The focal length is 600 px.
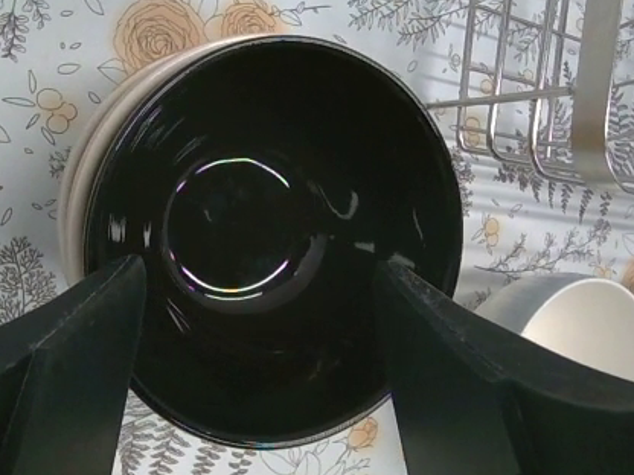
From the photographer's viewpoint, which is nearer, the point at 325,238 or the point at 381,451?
the point at 325,238

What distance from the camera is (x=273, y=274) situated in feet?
0.71

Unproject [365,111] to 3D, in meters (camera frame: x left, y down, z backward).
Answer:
(-0.014, -0.038, -0.182)

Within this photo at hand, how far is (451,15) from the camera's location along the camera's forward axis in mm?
318

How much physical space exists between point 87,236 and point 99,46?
0.12 m

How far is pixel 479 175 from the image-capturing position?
34.4 cm

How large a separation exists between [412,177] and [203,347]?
8.6 cm

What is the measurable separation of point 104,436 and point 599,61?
0.655ft

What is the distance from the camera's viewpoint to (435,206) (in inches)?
7.47

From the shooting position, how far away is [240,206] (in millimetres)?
211

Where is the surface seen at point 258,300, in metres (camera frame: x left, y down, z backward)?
(0.021, 0.022, -0.215)

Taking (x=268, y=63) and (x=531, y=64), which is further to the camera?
(x=531, y=64)

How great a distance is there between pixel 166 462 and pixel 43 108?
0.533 feet

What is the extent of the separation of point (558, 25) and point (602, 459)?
0.35m

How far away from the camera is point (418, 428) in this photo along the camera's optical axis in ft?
0.37

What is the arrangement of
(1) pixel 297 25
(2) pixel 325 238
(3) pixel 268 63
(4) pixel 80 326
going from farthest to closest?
(1) pixel 297 25 > (2) pixel 325 238 > (3) pixel 268 63 > (4) pixel 80 326

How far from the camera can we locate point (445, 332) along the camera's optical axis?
0.324ft

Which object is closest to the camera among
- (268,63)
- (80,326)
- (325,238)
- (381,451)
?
(80,326)

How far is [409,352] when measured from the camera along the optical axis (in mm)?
119

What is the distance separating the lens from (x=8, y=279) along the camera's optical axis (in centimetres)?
22.2

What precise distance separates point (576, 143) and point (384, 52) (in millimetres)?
112

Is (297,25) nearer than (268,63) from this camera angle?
No

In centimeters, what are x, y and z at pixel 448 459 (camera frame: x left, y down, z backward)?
(-2.0, 3.4, -9.6)
